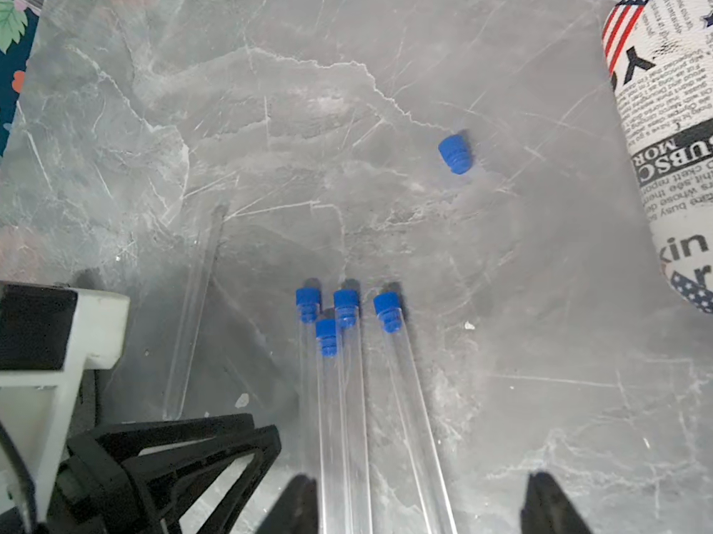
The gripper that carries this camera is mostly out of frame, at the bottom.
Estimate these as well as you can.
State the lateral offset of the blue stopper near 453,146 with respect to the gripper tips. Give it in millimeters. To line the gripper up with the blue stopper near 453,146, it needs to move 27 mm to the right.
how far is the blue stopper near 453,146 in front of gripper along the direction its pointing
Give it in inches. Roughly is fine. The fingertips would draw level with the blue stopper near 453,146 after a forward move of 9 in.
